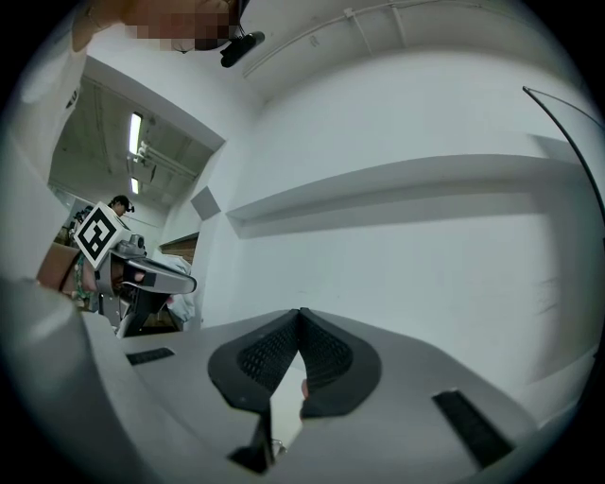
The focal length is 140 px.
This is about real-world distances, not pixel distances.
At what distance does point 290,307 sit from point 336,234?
413 millimetres

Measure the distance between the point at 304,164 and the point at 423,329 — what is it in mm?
841

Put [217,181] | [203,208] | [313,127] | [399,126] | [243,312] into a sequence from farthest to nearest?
1. [203,208]
2. [217,181]
3. [243,312]
4. [313,127]
5. [399,126]

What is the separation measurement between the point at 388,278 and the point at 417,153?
0.47 meters

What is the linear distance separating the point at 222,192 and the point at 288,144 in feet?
1.91

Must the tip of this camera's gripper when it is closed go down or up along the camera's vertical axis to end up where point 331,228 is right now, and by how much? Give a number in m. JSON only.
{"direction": "up", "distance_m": 0.103}

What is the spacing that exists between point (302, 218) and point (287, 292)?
0.40 meters

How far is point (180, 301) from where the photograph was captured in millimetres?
486

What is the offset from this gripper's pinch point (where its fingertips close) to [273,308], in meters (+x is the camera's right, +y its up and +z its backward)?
(-0.154, -0.316, -0.594)

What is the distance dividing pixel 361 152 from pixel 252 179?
68.9 centimetres

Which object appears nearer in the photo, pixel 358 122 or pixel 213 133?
pixel 358 122

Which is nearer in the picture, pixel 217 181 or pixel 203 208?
pixel 217 181

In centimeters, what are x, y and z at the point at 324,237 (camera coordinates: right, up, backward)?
(9.8, 0.6, -67.0)

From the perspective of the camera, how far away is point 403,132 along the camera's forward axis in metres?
0.42

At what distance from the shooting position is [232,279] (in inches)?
37.23

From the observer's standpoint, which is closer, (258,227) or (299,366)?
(299,366)

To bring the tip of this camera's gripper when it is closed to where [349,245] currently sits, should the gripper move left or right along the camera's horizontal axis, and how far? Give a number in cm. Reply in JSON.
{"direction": "right", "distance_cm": 20.2}

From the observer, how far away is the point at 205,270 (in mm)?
821

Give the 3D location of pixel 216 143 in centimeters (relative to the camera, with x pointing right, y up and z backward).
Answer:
(-81.6, 89.7, -106.5)

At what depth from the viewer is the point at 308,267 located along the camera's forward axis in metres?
0.67

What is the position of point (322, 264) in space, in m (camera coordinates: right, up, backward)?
(0.085, -0.115, -0.636)

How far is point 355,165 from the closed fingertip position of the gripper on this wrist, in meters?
0.55

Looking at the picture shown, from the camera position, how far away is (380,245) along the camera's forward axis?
0.53m

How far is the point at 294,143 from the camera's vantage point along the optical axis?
29.92 inches

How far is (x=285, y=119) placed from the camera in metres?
0.96

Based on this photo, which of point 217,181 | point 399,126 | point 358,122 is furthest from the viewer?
point 217,181

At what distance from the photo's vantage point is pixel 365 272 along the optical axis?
0.53 metres
